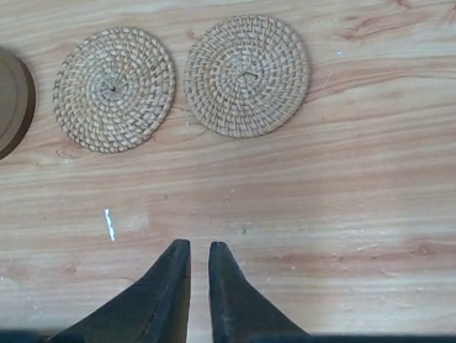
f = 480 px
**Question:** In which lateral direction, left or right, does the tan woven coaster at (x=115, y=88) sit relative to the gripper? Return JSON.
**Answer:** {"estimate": "left"}

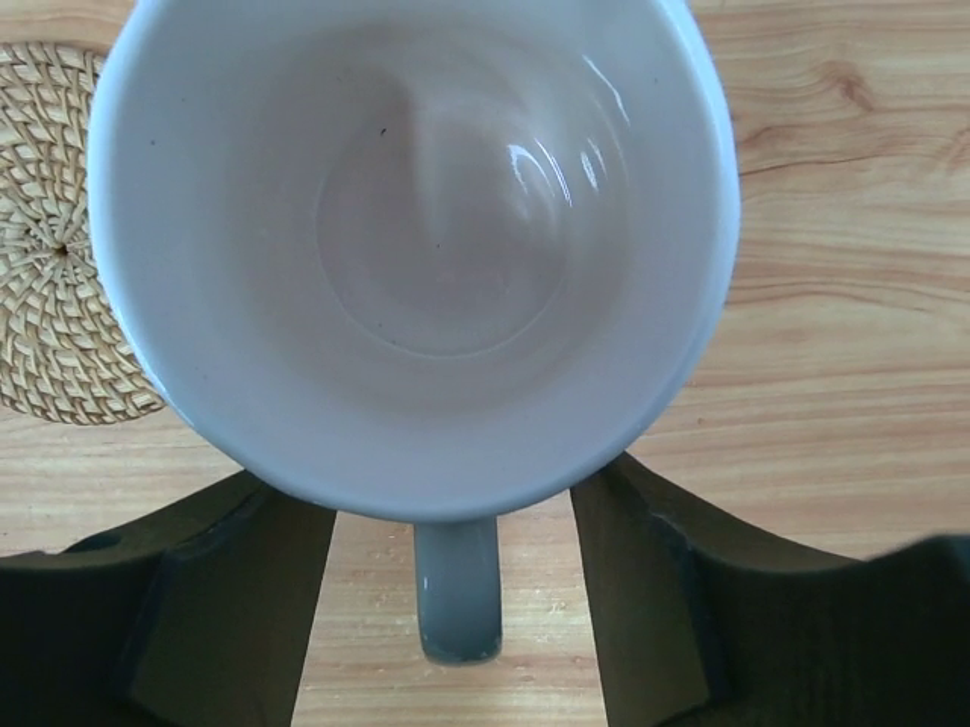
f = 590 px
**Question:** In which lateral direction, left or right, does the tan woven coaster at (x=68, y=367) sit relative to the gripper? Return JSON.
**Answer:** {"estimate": "left"}

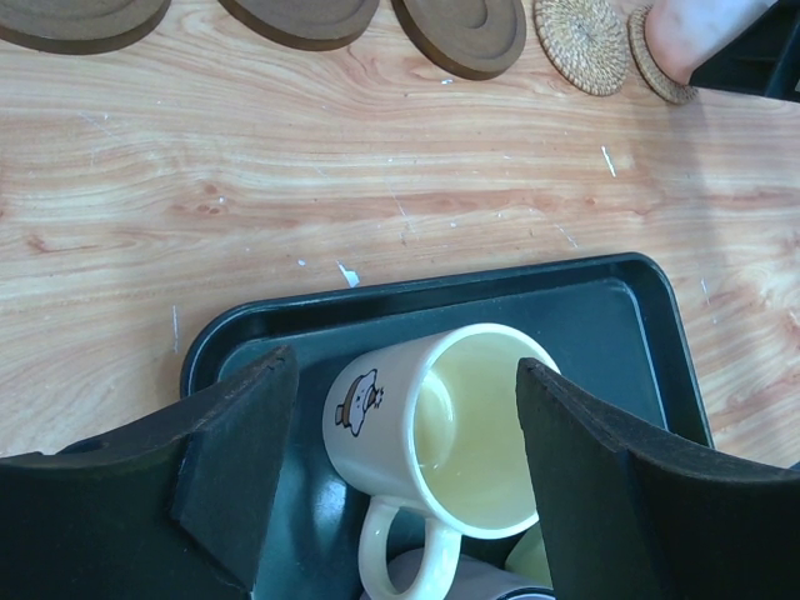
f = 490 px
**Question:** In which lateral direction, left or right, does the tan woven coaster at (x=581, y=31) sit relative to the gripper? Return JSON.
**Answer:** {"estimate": "right"}

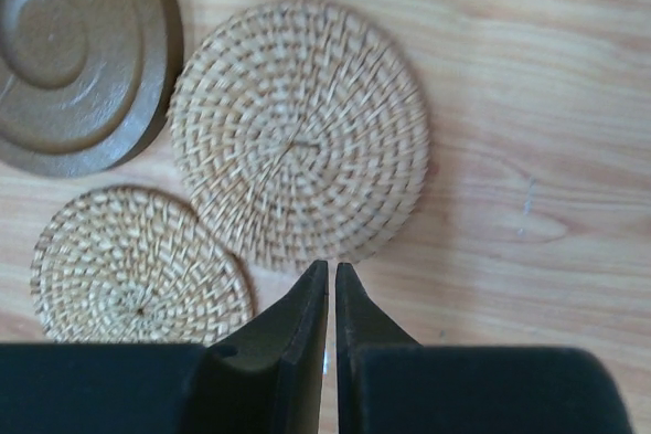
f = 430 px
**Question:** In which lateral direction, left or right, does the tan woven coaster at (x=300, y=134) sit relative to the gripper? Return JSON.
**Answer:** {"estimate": "left"}

